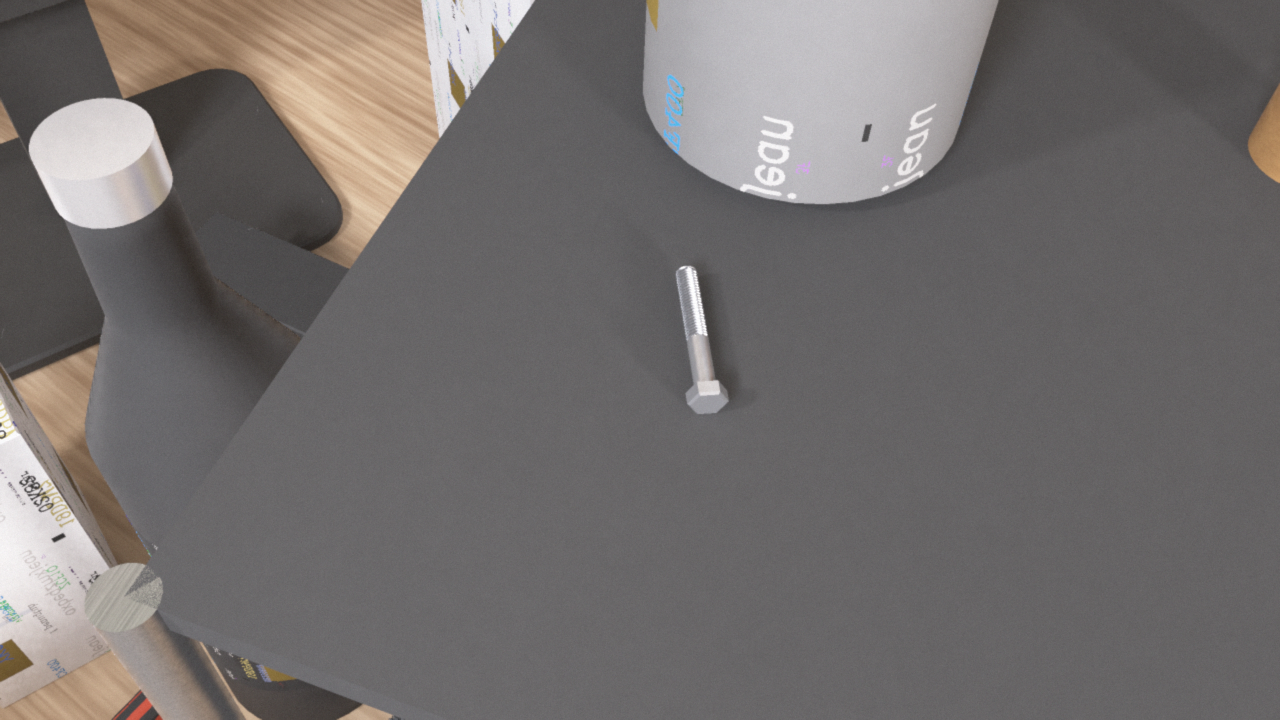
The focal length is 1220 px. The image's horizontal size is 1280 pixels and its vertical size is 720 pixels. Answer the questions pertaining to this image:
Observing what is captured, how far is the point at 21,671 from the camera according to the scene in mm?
513

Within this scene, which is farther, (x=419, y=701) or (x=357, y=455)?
(x=357, y=455)

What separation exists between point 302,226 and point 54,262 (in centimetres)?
13.2

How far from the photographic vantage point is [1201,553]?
0.808 ft

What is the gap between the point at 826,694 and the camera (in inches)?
8.89

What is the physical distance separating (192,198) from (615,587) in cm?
53.9

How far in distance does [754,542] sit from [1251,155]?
179mm

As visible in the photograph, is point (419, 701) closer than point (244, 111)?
Yes

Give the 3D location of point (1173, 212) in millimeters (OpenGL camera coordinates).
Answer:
(133, 37, -305)

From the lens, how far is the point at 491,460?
254 mm

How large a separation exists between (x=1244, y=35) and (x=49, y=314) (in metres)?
0.569

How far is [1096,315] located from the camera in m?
0.284

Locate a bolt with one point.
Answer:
(698,345)

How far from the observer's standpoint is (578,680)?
0.226 metres

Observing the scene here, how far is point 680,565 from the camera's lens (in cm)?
24.1

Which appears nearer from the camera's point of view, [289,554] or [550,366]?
[289,554]

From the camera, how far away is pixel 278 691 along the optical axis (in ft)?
1.610

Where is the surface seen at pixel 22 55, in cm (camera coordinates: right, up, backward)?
(-30.6, 15.1, -60.6)
